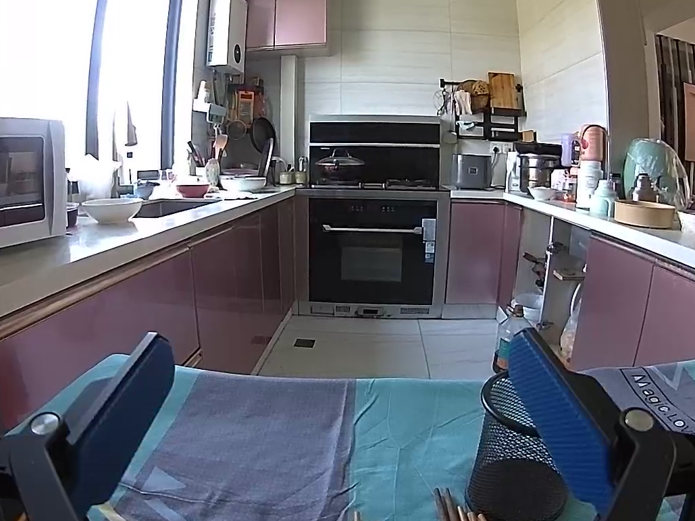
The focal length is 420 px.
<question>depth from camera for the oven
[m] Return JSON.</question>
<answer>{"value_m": 2.42}</answer>
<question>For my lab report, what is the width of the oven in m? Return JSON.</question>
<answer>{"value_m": 0.81}</answer>
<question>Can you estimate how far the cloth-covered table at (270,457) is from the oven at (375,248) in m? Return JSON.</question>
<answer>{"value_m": 2.14}</answer>
